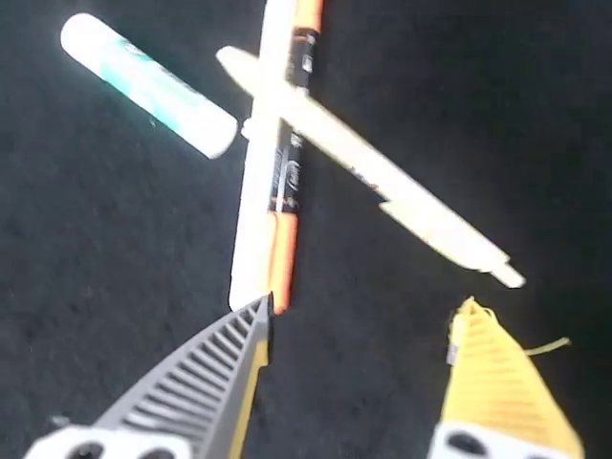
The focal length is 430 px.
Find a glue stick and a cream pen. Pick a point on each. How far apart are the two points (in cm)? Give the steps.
Glue stick: pixel (144, 85), depth ≈ 18.9 cm
Cream pen: pixel (382, 181), depth ≈ 18.5 cm
Offset in the image plane ≈ 11.1 cm
Depth offset = 18.9 - 18.5 = 0.4 cm
Distance = √(offset in the image plane² + depth offset²) = √(11.1² + 0.4²) = 11.1 cm
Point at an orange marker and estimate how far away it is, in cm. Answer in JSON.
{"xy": [278, 162], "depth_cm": 18.8}
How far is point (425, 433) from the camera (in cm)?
18.4
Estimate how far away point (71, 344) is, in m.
0.21
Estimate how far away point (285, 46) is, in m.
0.19
